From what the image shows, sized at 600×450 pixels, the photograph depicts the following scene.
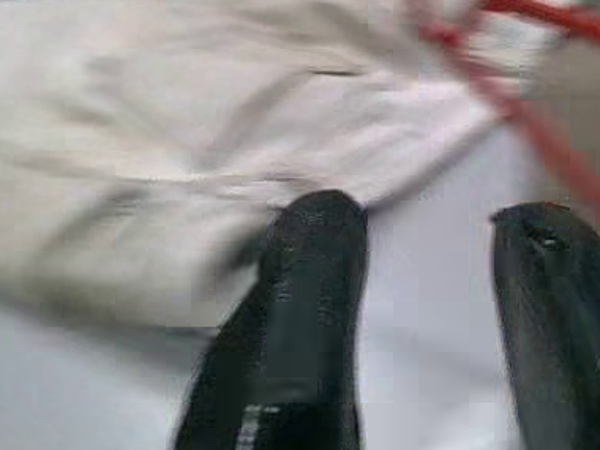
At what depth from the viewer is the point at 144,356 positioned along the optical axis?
13.02 inches

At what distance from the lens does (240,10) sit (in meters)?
0.539

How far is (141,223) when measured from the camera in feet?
1.126

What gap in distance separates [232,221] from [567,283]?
0.824ft

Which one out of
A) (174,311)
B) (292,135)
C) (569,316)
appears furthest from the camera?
(292,135)

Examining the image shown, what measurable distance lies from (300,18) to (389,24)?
0.265 ft

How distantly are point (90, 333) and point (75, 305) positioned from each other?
2.0 cm

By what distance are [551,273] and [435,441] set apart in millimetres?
205

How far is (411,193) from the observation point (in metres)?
0.369

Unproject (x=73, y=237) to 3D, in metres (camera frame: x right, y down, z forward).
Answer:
(-0.119, 0.006, 0.359)

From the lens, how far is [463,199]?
0.359 metres

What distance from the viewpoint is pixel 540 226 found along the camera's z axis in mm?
81

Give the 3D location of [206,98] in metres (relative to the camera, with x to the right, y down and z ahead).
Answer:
(-0.063, -0.085, 0.438)

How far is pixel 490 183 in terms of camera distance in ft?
1.197

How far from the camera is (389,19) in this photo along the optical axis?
1.525 ft

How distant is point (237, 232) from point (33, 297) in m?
0.127

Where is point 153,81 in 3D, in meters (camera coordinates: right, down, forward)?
(-0.103, -0.102, 0.466)

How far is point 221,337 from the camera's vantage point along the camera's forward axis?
0.070 meters

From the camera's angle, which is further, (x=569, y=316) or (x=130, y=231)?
(x=130, y=231)

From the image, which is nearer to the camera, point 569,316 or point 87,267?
point 569,316

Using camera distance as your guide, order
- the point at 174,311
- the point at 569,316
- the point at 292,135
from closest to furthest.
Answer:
the point at 569,316 → the point at 174,311 → the point at 292,135
